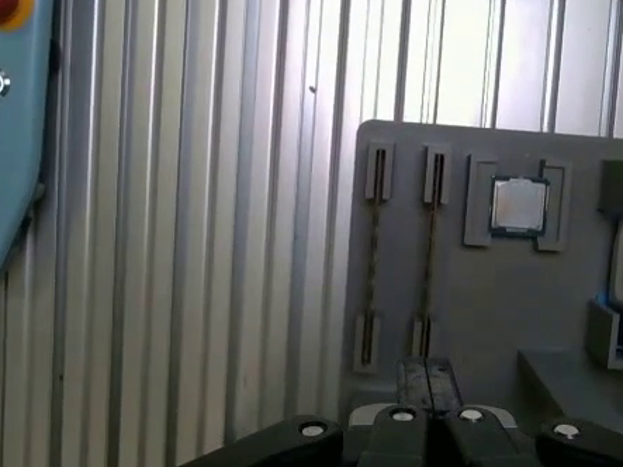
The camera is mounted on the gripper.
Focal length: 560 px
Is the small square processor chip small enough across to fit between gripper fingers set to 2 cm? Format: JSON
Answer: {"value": false}
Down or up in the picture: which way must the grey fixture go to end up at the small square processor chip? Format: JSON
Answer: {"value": "up"}
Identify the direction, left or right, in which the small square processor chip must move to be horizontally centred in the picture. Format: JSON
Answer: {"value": "left"}
